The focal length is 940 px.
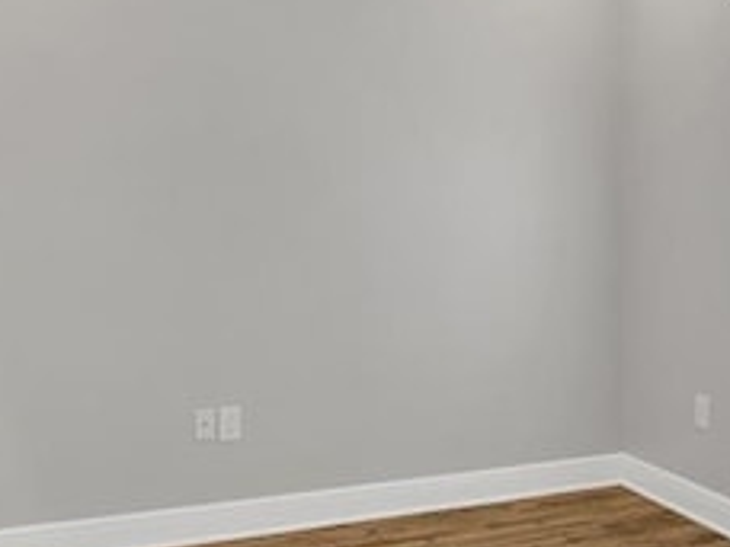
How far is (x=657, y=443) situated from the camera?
419 cm

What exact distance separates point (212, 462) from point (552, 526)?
4.65ft

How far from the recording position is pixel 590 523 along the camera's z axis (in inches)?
155

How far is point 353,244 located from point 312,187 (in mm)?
303

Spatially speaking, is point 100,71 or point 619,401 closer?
point 100,71

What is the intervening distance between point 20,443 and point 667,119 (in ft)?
9.68

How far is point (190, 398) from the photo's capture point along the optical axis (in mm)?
3876

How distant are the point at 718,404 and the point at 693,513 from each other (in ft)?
1.65

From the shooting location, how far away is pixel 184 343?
3.86 meters

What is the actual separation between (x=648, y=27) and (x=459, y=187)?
45.7 inches

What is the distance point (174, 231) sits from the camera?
382cm

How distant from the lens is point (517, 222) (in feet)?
14.1

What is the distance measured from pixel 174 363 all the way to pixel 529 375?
1591mm

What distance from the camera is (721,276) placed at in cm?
375

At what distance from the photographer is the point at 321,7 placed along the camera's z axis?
3.94 meters

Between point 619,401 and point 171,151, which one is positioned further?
point 619,401

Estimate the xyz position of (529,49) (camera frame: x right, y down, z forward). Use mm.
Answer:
(784, -1048, 4260)

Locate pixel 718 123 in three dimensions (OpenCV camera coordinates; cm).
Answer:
(148, -63, 372)

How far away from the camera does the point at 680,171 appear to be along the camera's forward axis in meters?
3.98

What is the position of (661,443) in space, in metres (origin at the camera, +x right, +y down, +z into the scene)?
(1.37, 0.77, 4.17)
